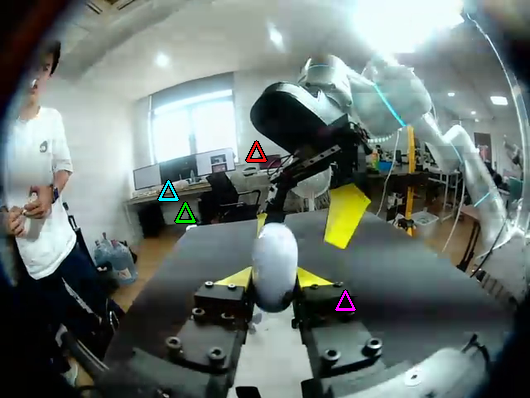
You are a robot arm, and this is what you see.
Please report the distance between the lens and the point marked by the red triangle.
260.8 cm
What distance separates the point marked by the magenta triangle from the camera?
6.8 cm
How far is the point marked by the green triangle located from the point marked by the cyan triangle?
73.8 cm
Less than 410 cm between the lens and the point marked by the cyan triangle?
Yes
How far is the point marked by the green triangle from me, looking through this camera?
267.5 cm
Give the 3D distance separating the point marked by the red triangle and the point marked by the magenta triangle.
269.2 cm
